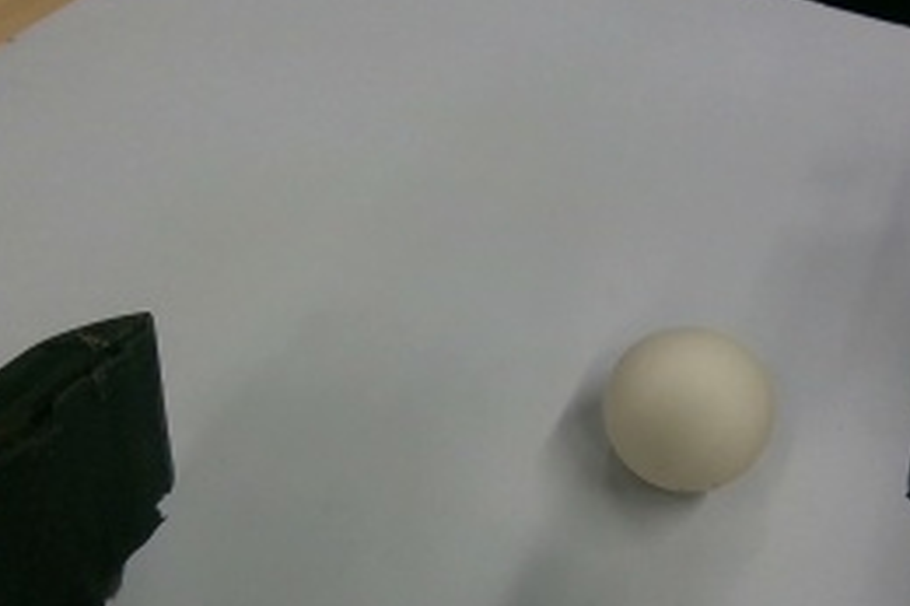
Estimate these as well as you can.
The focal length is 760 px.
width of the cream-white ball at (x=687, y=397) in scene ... 0.038 m.
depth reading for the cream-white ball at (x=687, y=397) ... 0.169 m.
